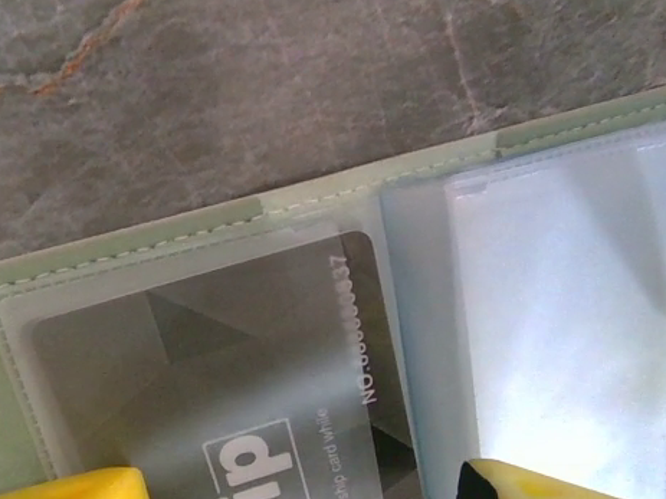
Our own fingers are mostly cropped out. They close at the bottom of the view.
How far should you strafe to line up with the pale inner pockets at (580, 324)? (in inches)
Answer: 2.1 in right
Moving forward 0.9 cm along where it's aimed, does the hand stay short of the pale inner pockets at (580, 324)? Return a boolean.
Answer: True
